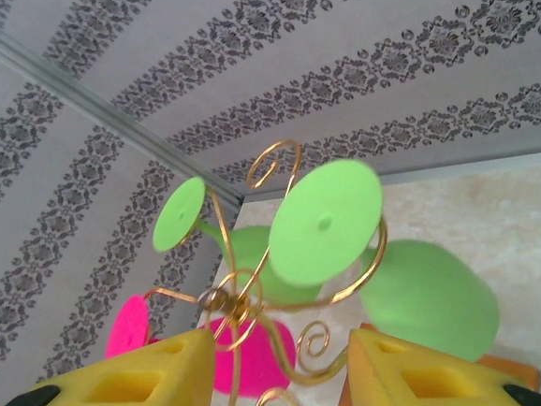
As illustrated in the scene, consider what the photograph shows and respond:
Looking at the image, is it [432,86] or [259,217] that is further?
[259,217]

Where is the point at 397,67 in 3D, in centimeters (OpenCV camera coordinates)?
(16.0, -17.1, 46.1)

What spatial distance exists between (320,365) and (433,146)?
1.247 ft

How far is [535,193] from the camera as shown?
1.499 ft

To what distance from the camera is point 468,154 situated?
1.826 feet

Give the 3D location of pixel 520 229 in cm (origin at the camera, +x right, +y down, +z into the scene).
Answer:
(31.3, 3.3, 44.8)

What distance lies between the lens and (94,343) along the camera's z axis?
0.745 m

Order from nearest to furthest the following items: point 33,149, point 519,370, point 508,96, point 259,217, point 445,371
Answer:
point 445,371, point 519,370, point 508,96, point 33,149, point 259,217

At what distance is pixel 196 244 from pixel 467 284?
752mm

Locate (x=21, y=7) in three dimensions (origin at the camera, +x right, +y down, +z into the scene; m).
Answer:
(-0.390, -0.308, 0.587)

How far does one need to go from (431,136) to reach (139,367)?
1.857 feet

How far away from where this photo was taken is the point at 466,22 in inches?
14.96

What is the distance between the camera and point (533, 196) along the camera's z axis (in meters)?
0.457

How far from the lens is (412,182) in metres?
0.601

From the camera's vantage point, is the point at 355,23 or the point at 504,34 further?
the point at 355,23

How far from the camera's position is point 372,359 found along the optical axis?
2.85 inches

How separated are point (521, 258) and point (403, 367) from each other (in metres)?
0.458

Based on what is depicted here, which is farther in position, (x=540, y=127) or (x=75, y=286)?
(x=75, y=286)

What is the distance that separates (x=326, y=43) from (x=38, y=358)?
0.731 metres

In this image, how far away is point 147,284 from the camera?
828 millimetres

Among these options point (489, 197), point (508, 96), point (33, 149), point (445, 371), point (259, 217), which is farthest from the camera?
point (259, 217)

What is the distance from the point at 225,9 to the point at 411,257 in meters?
0.396

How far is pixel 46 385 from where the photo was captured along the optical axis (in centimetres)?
6.5
